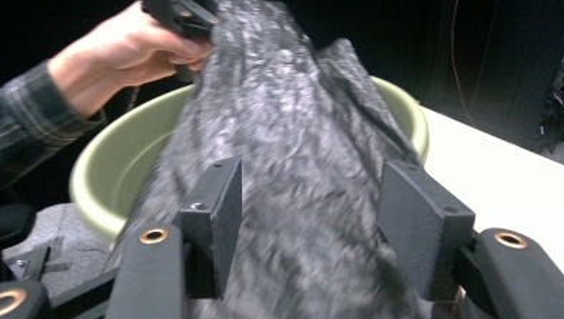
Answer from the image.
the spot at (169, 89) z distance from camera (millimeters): 1159
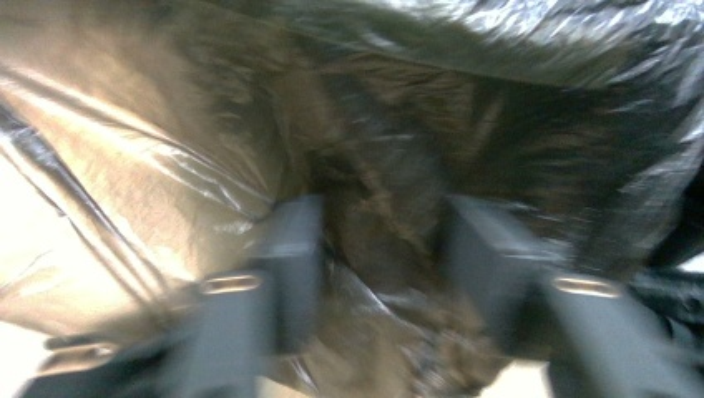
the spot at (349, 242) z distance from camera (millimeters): 105
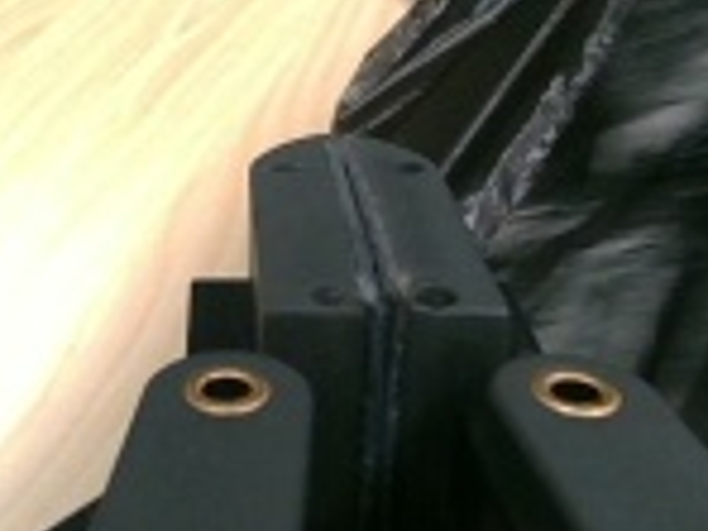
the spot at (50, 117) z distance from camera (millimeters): 439
